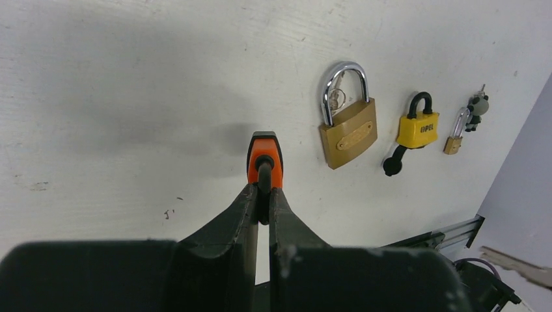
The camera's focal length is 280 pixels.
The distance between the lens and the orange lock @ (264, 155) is 15.9 cm.
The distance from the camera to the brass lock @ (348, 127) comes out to 27.1 cm.
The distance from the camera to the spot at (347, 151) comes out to 28.5 cm.
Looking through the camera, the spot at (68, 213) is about 18.2 cm away.
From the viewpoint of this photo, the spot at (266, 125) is 24.1 cm away.
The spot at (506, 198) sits 66.9 cm from the camera.
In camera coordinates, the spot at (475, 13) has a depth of 34.3 cm.
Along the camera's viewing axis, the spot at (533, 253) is 63.1 cm out.
